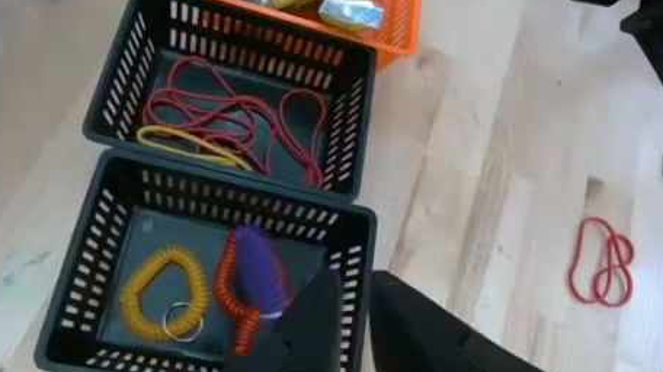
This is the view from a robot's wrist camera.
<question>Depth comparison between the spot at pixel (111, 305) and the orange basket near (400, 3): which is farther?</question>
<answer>The orange basket near (400, 3).</answer>
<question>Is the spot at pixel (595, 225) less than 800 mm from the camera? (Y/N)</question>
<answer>Y.</answer>
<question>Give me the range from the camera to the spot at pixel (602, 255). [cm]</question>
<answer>37.9 cm.</answer>
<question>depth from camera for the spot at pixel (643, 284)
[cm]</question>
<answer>38.1 cm.</answer>
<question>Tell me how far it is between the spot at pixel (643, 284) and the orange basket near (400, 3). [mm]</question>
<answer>291 mm.</answer>
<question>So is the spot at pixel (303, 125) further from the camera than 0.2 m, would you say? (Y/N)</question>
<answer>Y.</answer>
